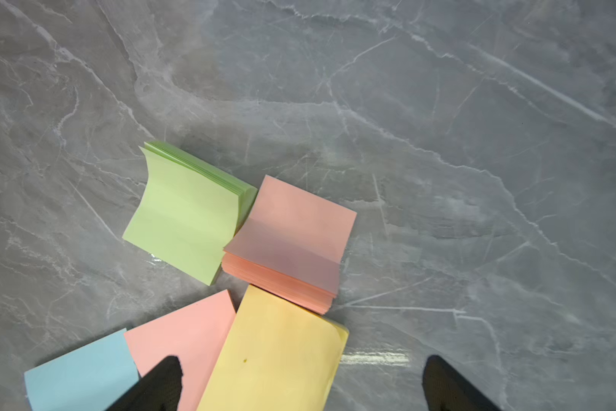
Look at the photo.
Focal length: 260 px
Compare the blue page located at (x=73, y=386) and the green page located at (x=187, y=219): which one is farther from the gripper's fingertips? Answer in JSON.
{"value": "blue page"}

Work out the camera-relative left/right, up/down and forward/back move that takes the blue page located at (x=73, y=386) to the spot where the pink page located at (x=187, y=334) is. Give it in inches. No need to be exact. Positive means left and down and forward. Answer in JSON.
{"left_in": -3, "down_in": -1, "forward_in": 0}

